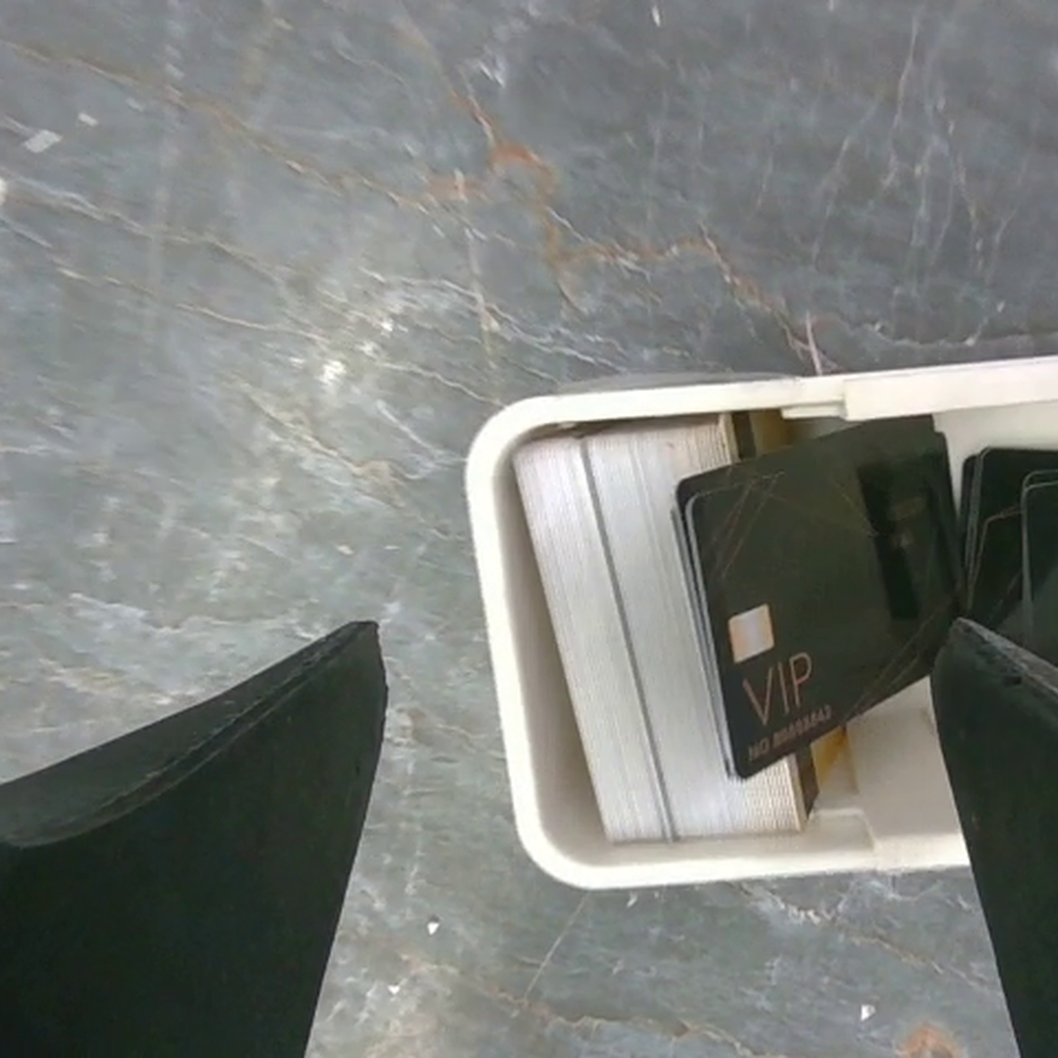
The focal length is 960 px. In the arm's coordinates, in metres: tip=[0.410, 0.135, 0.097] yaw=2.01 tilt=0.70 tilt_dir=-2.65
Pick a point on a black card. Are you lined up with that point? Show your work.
Black card: pixel (818, 519)
Spot straight below the gripper: (668, 584)
Offset right in the picture ≈ 0.030 m
Offset up in the picture ≈ 0.011 m
Picture right, in the arm's axes = (cos(yaw), sin(yaw)) = (cos(2.01), sin(2.01)) = (-0.425, 0.905)
Picture up, in the arm's axes = (-sin(yaw), cos(yaw)) = (-0.905, -0.425)
Move = offset right * picture right + offset up * picture up = 0.030 * (-0.425, 0.905) + 0.011 * (-0.905, -0.425) = (-0.023, 0.022) m
Target = tip + move = (0.410, 0.135) + (-0.023, 0.022) = (0.387, 0.157) m
Distance to move = sqrt((-0.023)^2 + 0.022^2) = 0.032 m
Lined up (within 0.02 m)? 0.032 >= 0.02, so no
